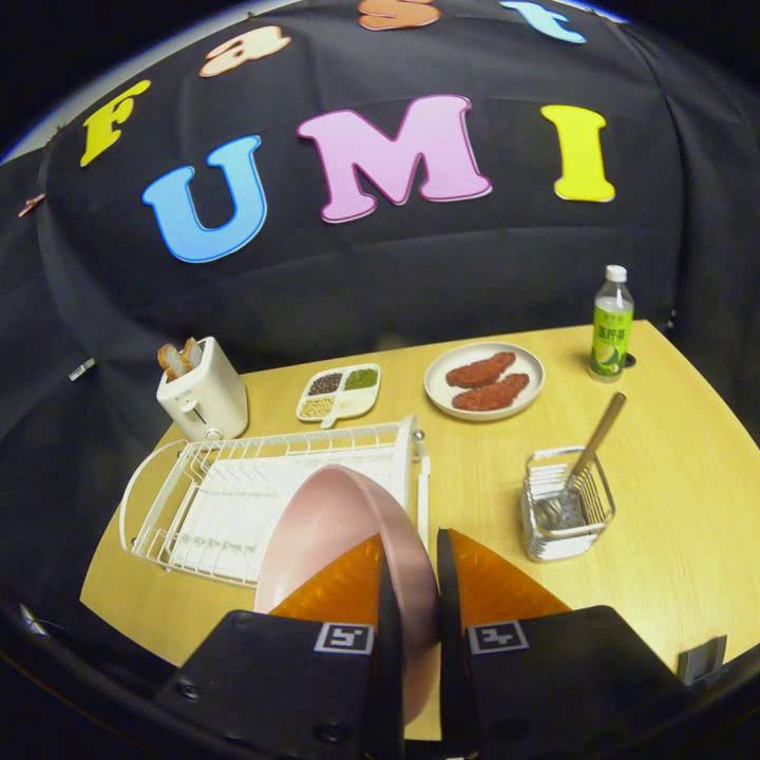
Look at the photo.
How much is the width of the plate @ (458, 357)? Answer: Around 7.8 in
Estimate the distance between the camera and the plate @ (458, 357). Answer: Around 24.5 in
